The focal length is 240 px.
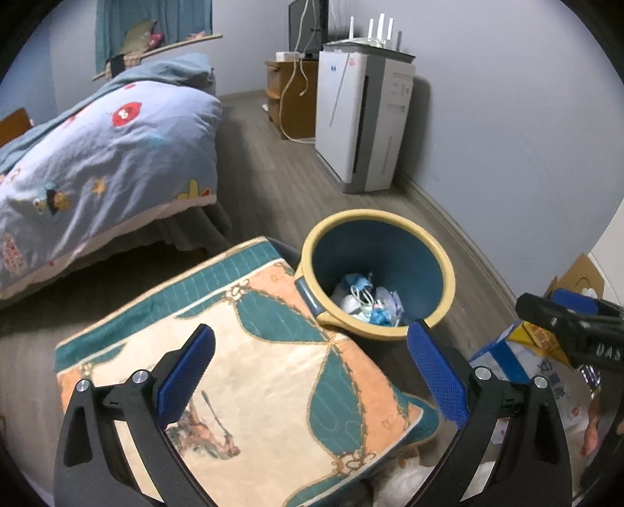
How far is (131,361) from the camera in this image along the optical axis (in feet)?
0.872

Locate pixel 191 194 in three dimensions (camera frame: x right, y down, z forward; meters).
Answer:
(-0.229, -0.119, 0.403)

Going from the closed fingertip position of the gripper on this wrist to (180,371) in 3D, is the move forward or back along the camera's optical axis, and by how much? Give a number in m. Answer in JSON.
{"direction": "back", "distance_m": 0.058}

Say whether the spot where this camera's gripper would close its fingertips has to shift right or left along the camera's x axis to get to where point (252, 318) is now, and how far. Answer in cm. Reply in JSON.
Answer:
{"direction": "left", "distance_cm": 8.7}

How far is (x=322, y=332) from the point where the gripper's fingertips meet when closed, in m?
0.203

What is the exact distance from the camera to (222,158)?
115.6 cm

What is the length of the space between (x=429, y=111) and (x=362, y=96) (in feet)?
0.889

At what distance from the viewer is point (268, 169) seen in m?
1.080

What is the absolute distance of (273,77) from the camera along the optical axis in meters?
1.169

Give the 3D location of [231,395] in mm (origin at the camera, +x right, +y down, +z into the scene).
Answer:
(-103, 177, 259)

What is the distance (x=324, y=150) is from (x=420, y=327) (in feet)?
3.530

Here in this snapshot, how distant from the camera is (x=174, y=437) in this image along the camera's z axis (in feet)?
0.681

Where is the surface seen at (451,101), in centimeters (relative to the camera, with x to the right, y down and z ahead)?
(46.7, -52.5, 57.9)

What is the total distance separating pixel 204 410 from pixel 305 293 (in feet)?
0.717

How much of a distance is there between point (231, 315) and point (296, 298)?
3.97 inches

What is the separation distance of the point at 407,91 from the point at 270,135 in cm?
96.1

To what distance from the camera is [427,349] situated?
0.290 ft

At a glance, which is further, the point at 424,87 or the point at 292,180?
the point at 292,180

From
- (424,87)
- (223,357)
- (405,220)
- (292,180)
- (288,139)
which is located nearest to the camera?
(223,357)

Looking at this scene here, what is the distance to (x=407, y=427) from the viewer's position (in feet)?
0.759

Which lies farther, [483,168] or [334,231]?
[483,168]

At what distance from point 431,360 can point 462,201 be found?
0.808 metres

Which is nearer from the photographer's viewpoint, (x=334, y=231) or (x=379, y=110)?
(x=334, y=231)

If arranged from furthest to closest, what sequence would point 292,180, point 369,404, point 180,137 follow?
point 292,180
point 180,137
point 369,404

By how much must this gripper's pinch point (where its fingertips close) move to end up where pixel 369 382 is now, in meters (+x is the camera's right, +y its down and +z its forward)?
(0.074, 0.126, 0.144)

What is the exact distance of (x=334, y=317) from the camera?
30.8cm

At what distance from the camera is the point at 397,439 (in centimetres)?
22.1
